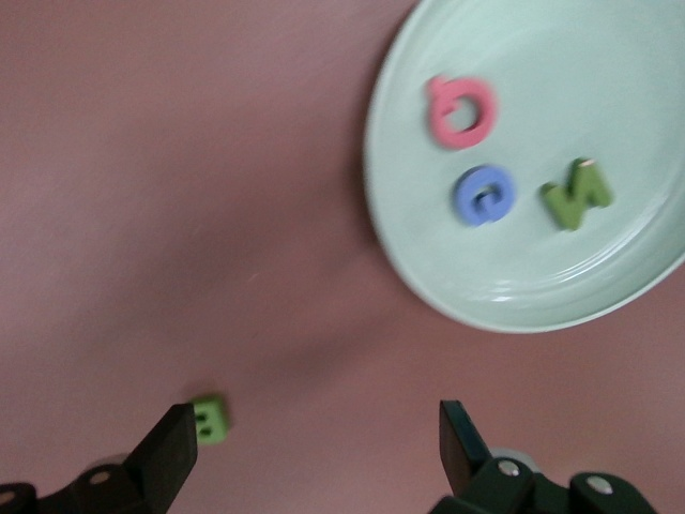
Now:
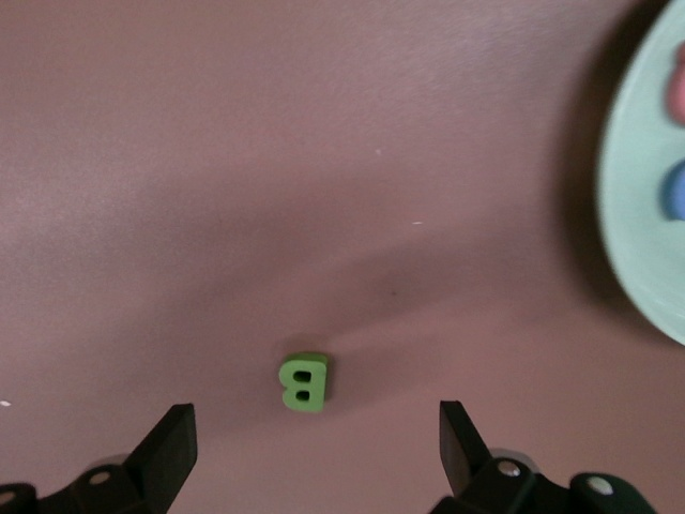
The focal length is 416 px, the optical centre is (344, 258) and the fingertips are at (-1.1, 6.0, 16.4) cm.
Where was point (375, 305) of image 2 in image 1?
[243, 347]
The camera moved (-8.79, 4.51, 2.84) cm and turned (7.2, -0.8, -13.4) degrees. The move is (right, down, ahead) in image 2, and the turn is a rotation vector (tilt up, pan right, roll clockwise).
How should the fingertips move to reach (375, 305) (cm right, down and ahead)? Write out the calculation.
Same point in image 1: (243, 347)
Lens distortion: small
Without the rotation = (243, 347) rotated by (-7.2, 0.8, 13.4) degrees = (221, 376)
Disparity in x = 221 - 375 = -154 px
Pixels from centre = 221 - 344 = -123 px
Depth = (focal length · move right - pixels from centre · move ahead) / disparity = (416 · (-8.79) - (-123) · 2.84) / (-154) = (-3656.64 - (-349.32)) / (-154) = -3307.32 / (-154) = 21.5 cm
Right of the camera = (x - centre x) · depth / focal length = (375 - 344) · 21.5 / 416 = 1.6 cm
Down from the camera = (y - centre y) · depth / focal length = (305 - 258) · 21.5 / 416 = 2.4 cm
From the fingertips = (right, down, depth) - fingertips = (1.6, 2.4, 21.5) - (-1.1, 6.0, 16.4) = (2.7, -3.6, 5.1) cm
Would the fingertips close on that exact spot? no
